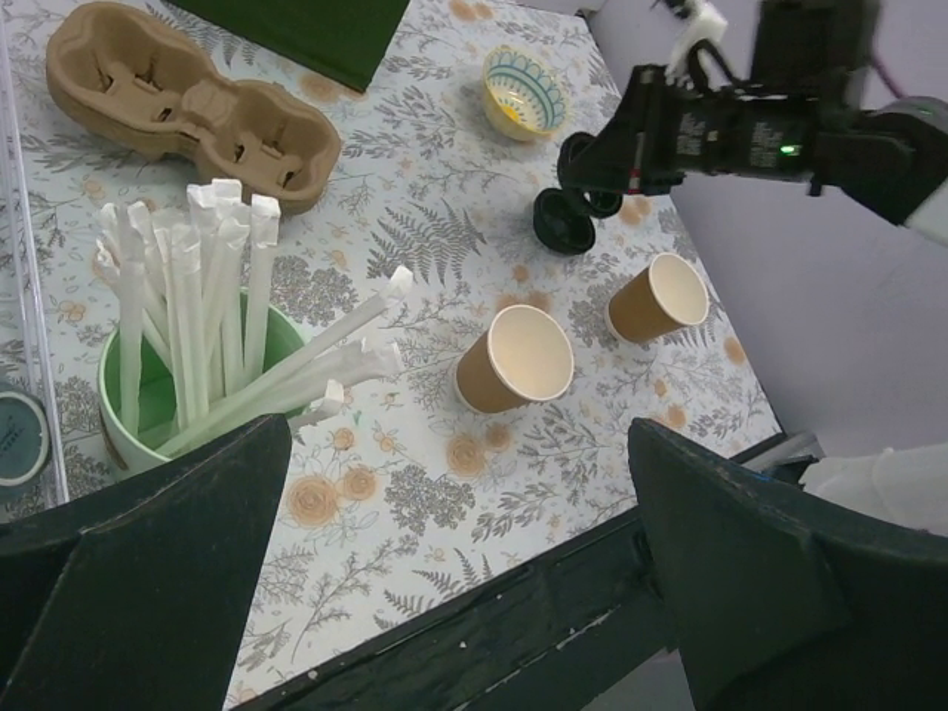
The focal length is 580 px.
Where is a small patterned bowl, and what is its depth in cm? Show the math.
Location: (522, 92)
Opposite edges: (483, 71), (561, 125)
Size in pixels = √((561 - 483)² + (125 - 71)²) = 95 px
True size ≈ 11.5 cm
Distance from the camera = focal length · true size / size in pixels = 580 · 11.5 / 95 = 70.2 cm
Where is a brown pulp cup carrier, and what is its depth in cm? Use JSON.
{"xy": [185, 97], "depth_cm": 45.4}
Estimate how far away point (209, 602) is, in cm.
10.4
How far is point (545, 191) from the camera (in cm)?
68.9
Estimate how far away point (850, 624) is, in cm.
6.4
